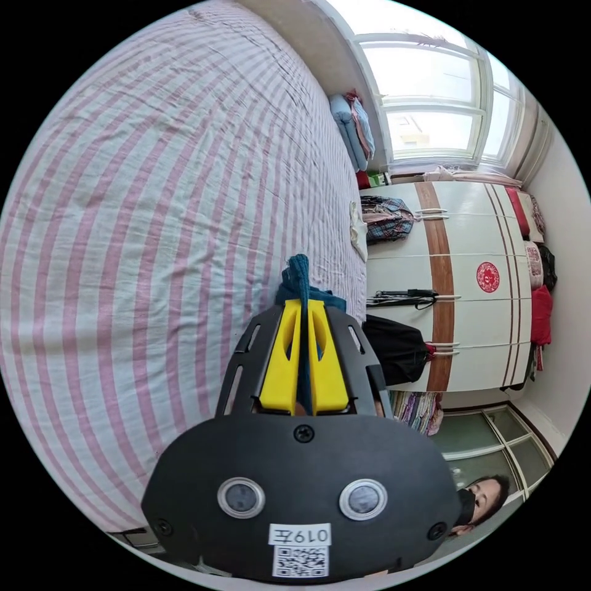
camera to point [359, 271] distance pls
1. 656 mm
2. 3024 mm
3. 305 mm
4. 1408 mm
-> 4. 1408 mm
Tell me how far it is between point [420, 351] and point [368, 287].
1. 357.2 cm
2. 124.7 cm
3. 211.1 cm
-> 2. 124.7 cm
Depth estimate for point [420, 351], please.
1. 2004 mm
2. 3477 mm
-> 1. 2004 mm
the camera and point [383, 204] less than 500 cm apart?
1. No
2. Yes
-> 2. Yes
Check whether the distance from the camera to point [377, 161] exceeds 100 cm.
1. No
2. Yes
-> 2. Yes
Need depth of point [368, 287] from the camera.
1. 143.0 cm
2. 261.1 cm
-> 2. 261.1 cm
